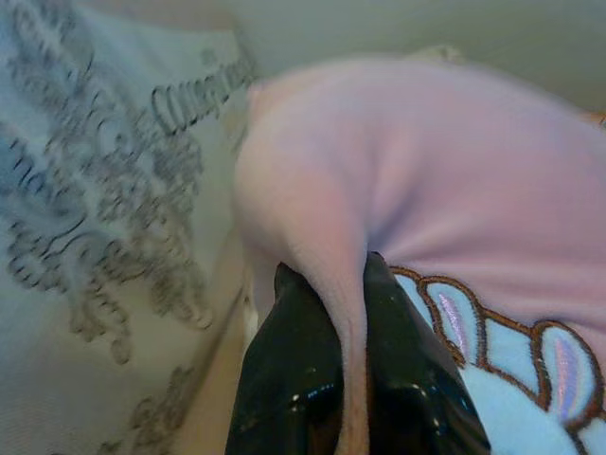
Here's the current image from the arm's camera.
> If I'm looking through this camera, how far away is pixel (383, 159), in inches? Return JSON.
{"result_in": 4.3}
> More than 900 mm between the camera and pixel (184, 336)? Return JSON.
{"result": false}
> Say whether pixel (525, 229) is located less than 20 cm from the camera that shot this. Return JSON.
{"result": true}
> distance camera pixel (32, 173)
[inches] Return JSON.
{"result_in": 10.4}
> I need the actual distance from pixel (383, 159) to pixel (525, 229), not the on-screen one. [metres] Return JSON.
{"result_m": 0.050}
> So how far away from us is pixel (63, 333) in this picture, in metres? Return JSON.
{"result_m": 0.258}
